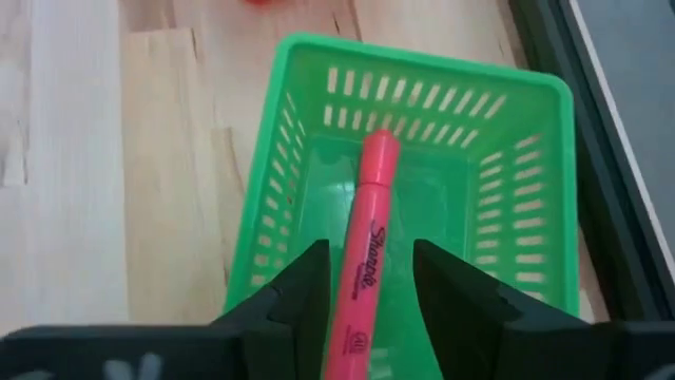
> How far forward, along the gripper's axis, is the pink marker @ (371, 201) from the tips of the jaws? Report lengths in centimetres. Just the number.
4.5
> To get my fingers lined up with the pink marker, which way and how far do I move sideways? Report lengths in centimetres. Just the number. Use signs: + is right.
0.4
